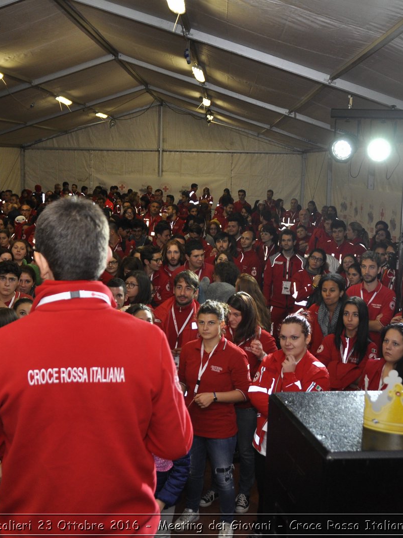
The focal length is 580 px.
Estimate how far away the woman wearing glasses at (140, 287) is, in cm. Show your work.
Opposite edges: (138, 270), (138, 303)
Actual size: about 31.0 cm
Apparent size = 303 - 270 = 33 px
Distance = focal length * actual size / apparent size = 580 * 31.0 / 33 = 544.8 cm
